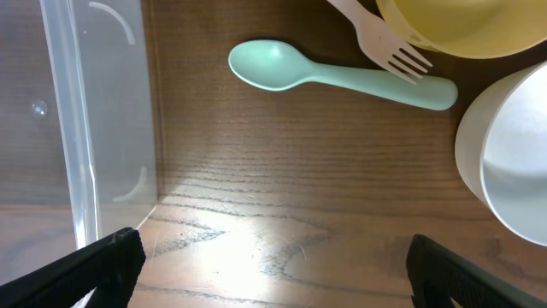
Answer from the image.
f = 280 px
Looking down the gripper's axis, the fingertips are behind the fork seen at x=382, y=45 by 13.1 centimeters.
The distance from the camera to the pale green spoon seen at x=268, y=63 is 18.9 centimeters.
For the tool tip to get to the white bowl seen at x=502, y=129, move it 16.7 centimeters to the right, 0.4 centimeters up and 11.8 centimeters forward.
Centering the claw on the pale green spoon seen at x=268, y=63 means moving it 0.2 centimeters to the left and 4.8 centimeters up.
For pointing at the fork seen at x=382, y=45, the required shift in the wrist image is up.
